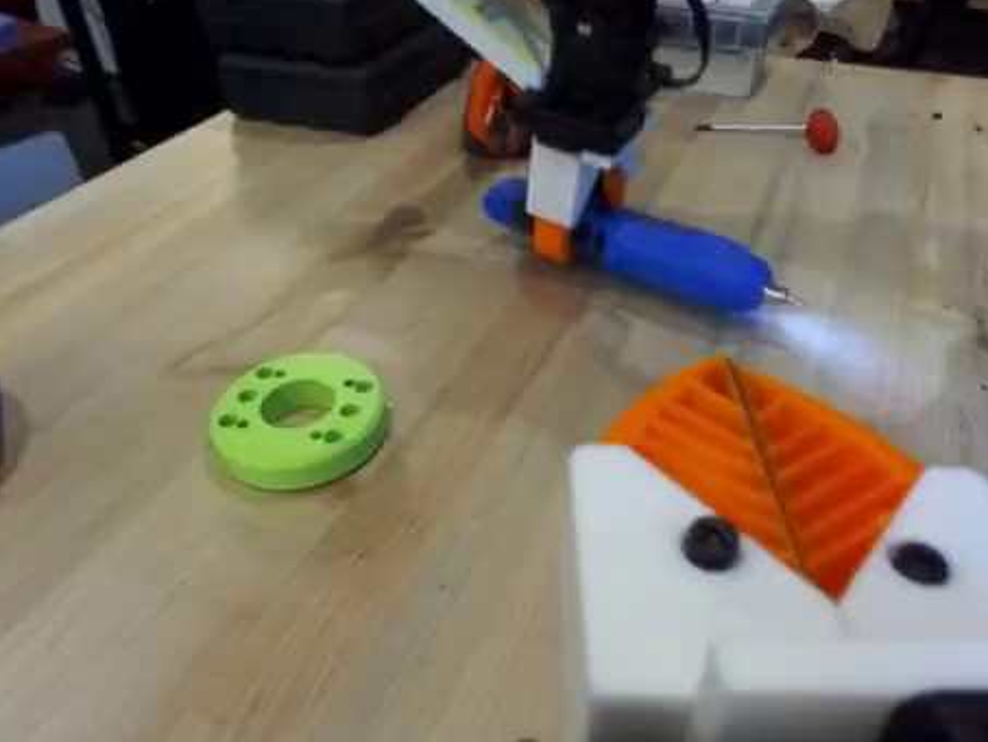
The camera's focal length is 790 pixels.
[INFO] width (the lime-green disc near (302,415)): 8.8 centimetres
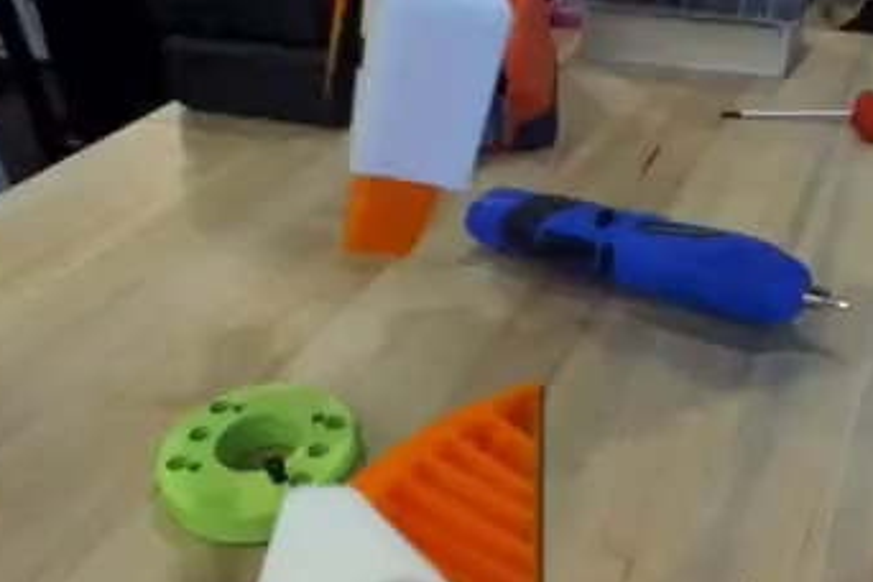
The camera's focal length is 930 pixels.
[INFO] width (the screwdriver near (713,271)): 4.3 centimetres
